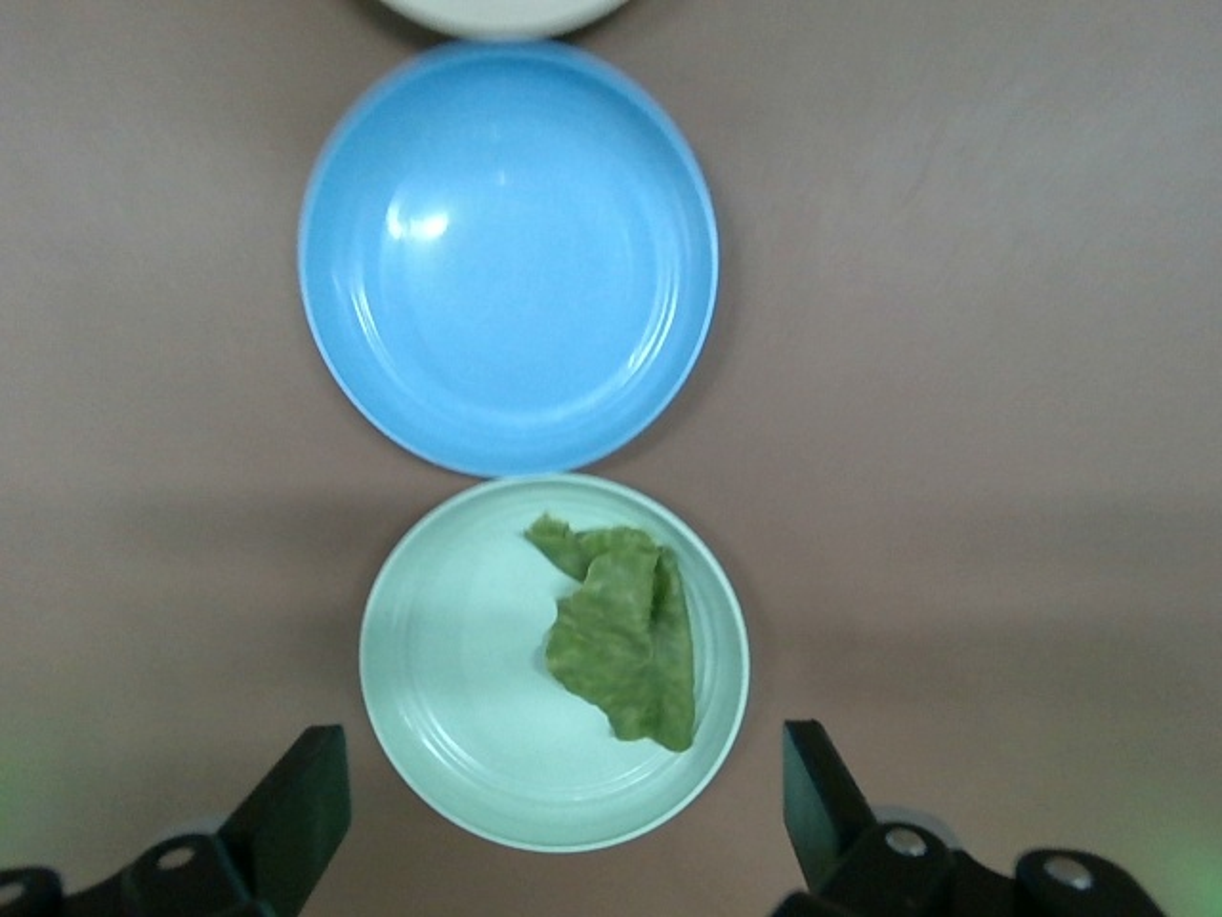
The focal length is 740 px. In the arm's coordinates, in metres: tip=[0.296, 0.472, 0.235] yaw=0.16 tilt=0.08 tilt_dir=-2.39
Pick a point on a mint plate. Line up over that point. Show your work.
Mint plate: pixel (457, 707)
Where the gripper would land: (619, 508)
Gap right in the image ≈ -0.091 m
Gap up in the image ≈ -0.115 m
Image right, in the arm's axes = (cos(yaw), sin(yaw)) = (cos(0.16), sin(0.16)) = (0.987, 0.159)
Image up, in the arm's axes = (-sin(yaw), cos(yaw)) = (-0.159, 0.987)
Move = gap right * image right + gap up * image up = -0.091 * (0.987, 0.159) + (-0.115) * (-0.159, 0.987) = (-0.072, -0.128) m
Goal = tip + move = (0.296, 0.472) + (-0.072, -0.128) = (0.224, 0.344) m
Length of the move = sqrt((-0.072)^2 + (-0.128)^2) = 0.147 m
Lined up before the move (within 0.02 m)? 0.147 >= 0.02, so no
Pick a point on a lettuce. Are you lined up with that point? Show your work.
Lettuce: pixel (621, 633)
Where the gripper would land: (619, 508)
Gap right in the image ≈ 0.001 m
Gap up in the image ≈ -0.066 m
Image right, in the arm's axes = (cos(yaw), sin(yaw)) = (cos(0.16), sin(0.16)) = (0.987, 0.159)
Image up, in the arm's axes = (-sin(yaw), cos(yaw)) = (-0.159, 0.987)
Move = gap right * image right + gap up * image up = 0.001 * (0.987, 0.159) + (-0.066) * (-0.159, 0.987) = (0.011, -0.065) m
Goal = tip + move = (0.296, 0.472) + (0.011, -0.065) = (0.307, 0.407) m
Length of the move = sqrt(0.011^2 + (-0.065)^2) = 0.066 m
Lined up (within 0.02 m)? 0.066 >= 0.02, so no
